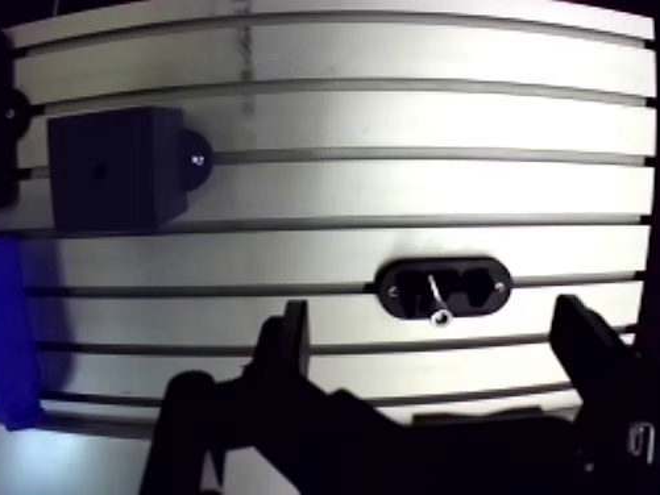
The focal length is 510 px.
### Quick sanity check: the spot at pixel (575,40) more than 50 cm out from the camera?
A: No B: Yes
A

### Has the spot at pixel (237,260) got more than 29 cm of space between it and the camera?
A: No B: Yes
B

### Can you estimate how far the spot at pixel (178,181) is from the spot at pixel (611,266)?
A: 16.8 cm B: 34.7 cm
B

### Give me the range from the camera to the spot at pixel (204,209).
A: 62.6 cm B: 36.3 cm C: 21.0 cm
B

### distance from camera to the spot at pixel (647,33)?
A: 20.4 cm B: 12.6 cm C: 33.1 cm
C

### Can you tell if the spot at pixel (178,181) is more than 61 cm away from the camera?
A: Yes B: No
B

